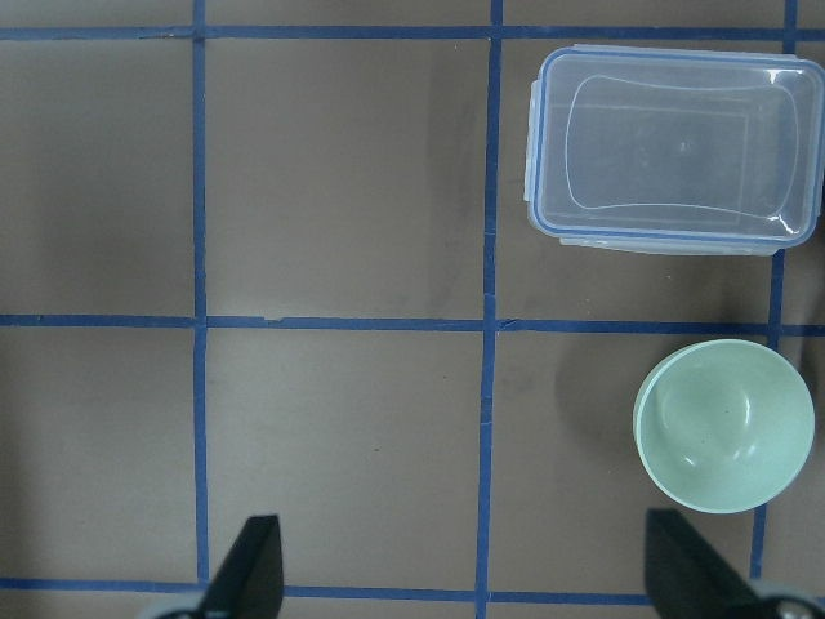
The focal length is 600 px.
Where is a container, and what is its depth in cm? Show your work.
Location: (665, 151)
Edge pixels: (670, 253), (680, 51)
Apparent span = sqrt((680 - 670)^2 + (253 - 51)^2) = 202 px
True span: about 14.0 cm
Depth = focal length * true span / apparent span = 600 * 14.0 / 202 = 41.6 cm
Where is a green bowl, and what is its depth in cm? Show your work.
Location: (723, 412)
Edge pixels: (698, 344), (752, 507)
Apparent span = sqrt((752 - 698)^2 + (507 - 344)^2) = 172 px
True span: about 13.1 cm
Depth = focal length * true span / apparent span = 600 * 13.1 / 172 = 45.7 cm
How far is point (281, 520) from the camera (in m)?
0.524
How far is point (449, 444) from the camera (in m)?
0.515
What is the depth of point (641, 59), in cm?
41.5
